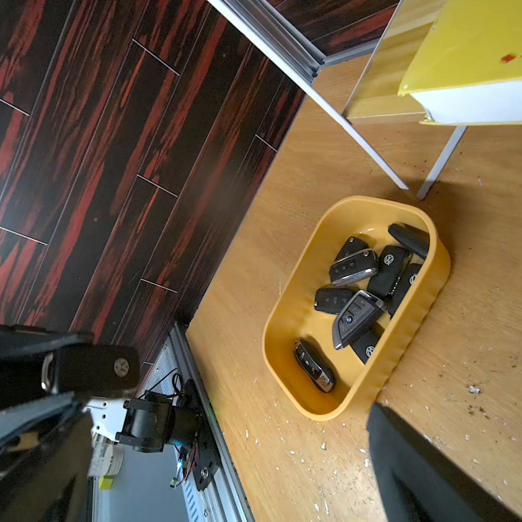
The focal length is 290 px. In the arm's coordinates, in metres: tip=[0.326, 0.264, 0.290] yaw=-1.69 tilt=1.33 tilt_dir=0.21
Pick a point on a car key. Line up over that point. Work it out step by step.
Car key: at (393, 254)
Where the gripper would land: (516, 482)
Offset right in the image ≈ -0.006 m
Offset up in the image ≈ 0.212 m
Image right, in the arm's axes = (cos(yaw), sin(yaw)) = (cos(-1.69), sin(-1.69)) = (-0.119, -0.993)
Image up, in the arm's axes = (-sin(yaw), cos(yaw)) = (0.993, -0.119)
Move = offset right × image right + offset up × image up = -0.006 × (-0.119, -0.993) + 0.212 × (0.993, -0.119) = (0.211, -0.019) m
Target = tip + move = (0.326, 0.264) + (0.211, -0.019) = (0.537, 0.245) m
Distance to move = √(0.211² + (-0.019)²) = 0.212 m
Lined up already (within 0.02 m)? 0.212 ≥ 0.02, so no
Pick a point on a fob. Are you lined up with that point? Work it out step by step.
Fob: at (309, 357)
Where the gripper would land: (516, 482)
Offset right in the image ≈ -0.155 m
Offset up in the image ≈ 0.140 m
Image right, in the arm's axes = (cos(yaw), sin(yaw)) = (cos(-1.69), sin(-1.69)) = (-0.119, -0.993)
Image up, in the arm's axes = (-sin(yaw), cos(yaw)) = (0.993, -0.119)
Move = offset right × image right + offset up × image up = -0.155 × (-0.119, -0.993) + 0.140 × (0.993, -0.119) = (0.157, 0.137) m
Target = tip + move = (0.326, 0.264) + (0.157, 0.137) = (0.483, 0.401) m
Distance to move = √(0.157² + 0.137²) = 0.208 m
Lined up (within 0.02 m)? 0.208 ≥ 0.02, so no
